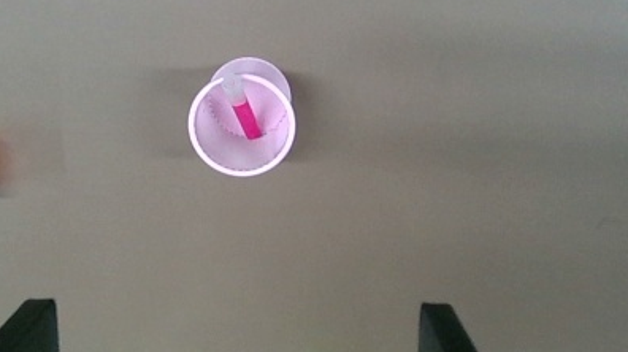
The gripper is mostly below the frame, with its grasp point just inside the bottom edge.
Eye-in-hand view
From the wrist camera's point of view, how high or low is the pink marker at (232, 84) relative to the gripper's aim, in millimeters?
up 52 mm
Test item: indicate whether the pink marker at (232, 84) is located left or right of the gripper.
left
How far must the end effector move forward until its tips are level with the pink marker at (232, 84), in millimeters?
340 mm
